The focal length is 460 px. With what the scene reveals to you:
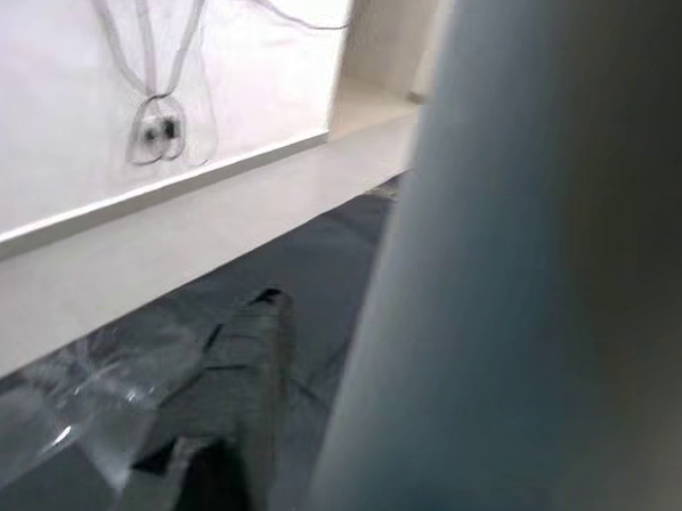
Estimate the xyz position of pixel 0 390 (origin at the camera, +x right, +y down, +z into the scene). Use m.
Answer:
(-0.215, 0.085, 0.294)

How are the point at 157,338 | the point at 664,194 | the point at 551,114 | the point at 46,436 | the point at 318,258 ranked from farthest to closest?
the point at 318,258, the point at 157,338, the point at 46,436, the point at 551,114, the point at 664,194

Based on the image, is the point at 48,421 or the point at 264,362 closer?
the point at 264,362

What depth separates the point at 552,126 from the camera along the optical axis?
0.071m

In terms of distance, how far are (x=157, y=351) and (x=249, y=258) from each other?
133 millimetres

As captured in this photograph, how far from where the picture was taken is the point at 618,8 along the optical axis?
0.217ft

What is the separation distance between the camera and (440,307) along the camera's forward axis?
0.198ft

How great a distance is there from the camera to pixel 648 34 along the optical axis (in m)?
0.065

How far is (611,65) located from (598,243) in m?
0.035

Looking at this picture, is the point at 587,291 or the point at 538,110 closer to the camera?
the point at 587,291

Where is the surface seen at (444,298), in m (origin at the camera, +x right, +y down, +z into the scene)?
(0.014, 0.006, 0.060)

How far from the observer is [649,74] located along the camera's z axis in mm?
66

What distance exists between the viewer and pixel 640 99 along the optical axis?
0.218 ft

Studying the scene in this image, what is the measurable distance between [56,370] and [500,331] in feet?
1.122

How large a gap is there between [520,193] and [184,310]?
0.356 meters

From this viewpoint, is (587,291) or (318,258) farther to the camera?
(318,258)

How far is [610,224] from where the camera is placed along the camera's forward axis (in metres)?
0.048

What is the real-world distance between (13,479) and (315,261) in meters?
0.281

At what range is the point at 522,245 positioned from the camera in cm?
5.2

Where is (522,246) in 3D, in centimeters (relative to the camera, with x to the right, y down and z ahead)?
(2.1, -0.1, 5.2)

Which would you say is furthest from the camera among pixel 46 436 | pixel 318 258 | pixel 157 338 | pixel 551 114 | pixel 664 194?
pixel 318 258

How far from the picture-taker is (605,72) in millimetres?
68

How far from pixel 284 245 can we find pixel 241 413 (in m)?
0.409
